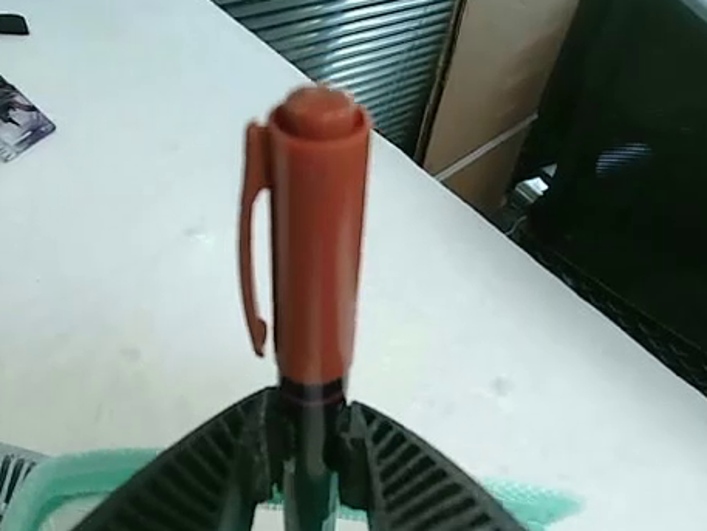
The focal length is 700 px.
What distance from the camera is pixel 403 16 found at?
1.253 metres

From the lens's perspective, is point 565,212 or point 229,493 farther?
point 565,212

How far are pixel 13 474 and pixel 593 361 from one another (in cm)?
41.2

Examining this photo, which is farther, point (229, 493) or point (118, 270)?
point (118, 270)

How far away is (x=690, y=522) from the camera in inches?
16.74

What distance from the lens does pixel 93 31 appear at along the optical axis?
0.622m

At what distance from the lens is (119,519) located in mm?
93

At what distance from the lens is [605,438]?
1.491 feet

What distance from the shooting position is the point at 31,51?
1.904 ft

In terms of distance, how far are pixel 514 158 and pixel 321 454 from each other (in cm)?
174.2

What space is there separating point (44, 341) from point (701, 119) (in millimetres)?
500

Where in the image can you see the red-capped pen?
(307, 226)

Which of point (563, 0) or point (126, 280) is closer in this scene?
point (126, 280)

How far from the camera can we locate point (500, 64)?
1.414m

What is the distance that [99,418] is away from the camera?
372 millimetres

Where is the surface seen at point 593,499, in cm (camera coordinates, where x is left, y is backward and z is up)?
(-14.5, -41.8, -14.1)

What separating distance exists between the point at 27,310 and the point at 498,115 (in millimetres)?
1307

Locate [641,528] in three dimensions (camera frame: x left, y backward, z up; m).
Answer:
(-0.172, -0.412, -0.157)
